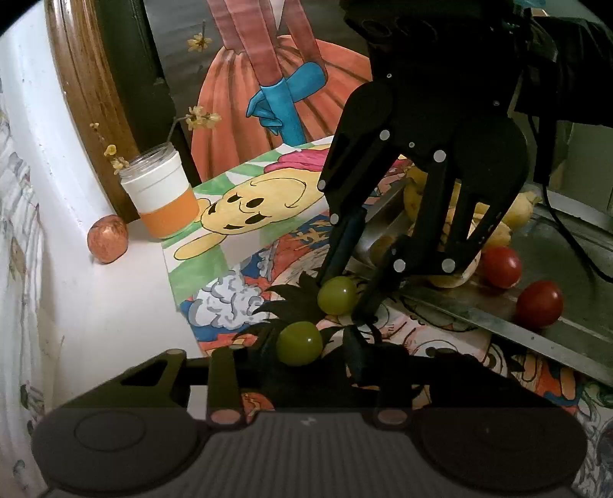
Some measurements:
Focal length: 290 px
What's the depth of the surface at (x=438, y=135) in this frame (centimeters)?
13

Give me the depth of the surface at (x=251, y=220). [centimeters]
31

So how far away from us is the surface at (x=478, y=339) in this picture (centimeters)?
14

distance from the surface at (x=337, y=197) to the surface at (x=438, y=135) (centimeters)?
8

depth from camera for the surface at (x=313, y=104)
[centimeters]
68

